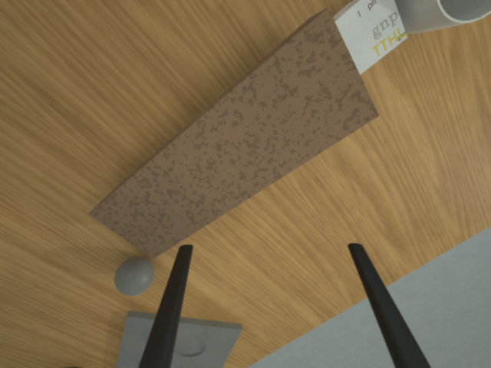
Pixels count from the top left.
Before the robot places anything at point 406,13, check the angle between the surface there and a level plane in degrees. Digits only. 88
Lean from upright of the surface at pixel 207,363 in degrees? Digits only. 90
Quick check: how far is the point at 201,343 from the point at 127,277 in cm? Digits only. 21.0
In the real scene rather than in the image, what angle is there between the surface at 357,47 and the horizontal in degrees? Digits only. 0
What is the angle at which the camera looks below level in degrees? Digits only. 64
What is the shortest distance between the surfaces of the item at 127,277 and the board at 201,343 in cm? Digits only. 7.6
